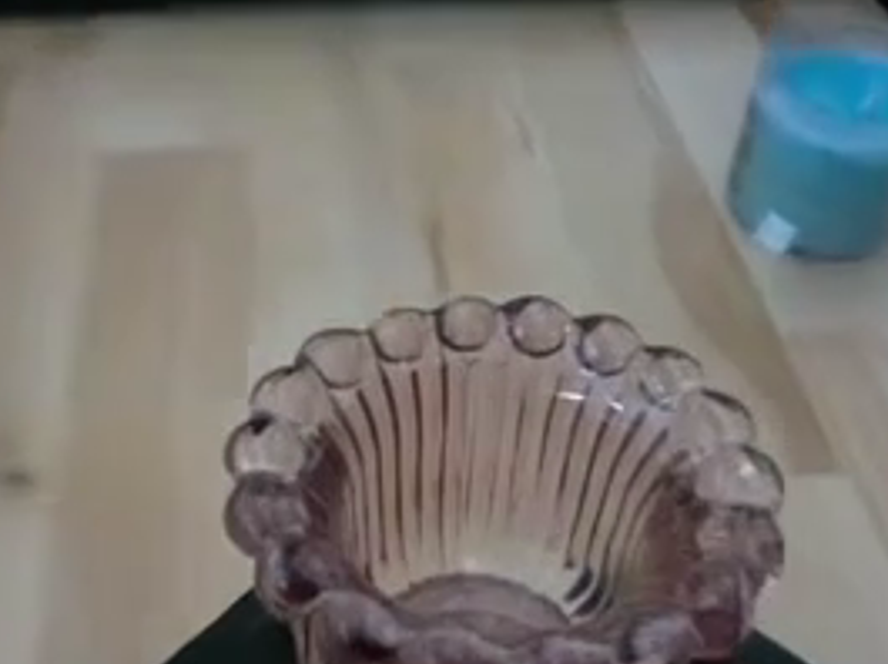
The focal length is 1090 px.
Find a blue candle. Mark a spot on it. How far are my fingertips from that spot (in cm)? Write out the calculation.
Where the fingertips would meet: pixel (465, 611), depth: about 11.0 cm
Blue candle: pixel (859, 95), depth: about 28.3 cm
Ahead = object depth - fingertip depth = 28.3 - 11.0 = 17.3 cm
Right of the fingertips: about 11.9 cm
Down from the fingertips: about -10.4 cm
Distance = sqrt(ahead^2 + right^2 + down^2) = sqrt(17.3^2 + 11.9^2 + (-10.4)^2) = 23.4 cm
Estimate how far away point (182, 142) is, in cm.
32.7
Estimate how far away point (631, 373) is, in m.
0.090
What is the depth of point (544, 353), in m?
0.093
